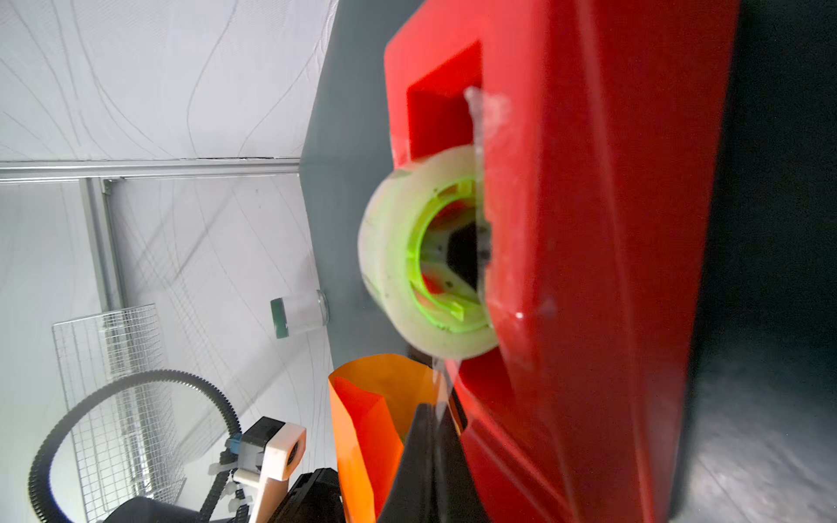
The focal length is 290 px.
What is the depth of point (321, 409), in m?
0.774
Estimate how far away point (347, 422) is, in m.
0.205
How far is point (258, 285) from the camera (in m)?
0.729
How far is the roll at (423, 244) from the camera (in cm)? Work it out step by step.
Physical size ≈ 4.2 cm
Edges: (417, 161), (432, 356)
Size in pixels = sqrt((432 - 417)^2 + (356 - 161)^2) = 196 px
Distance from the camera = focal length * physical size / size in pixels = 290 * 4.2 / 196 = 6.2 cm
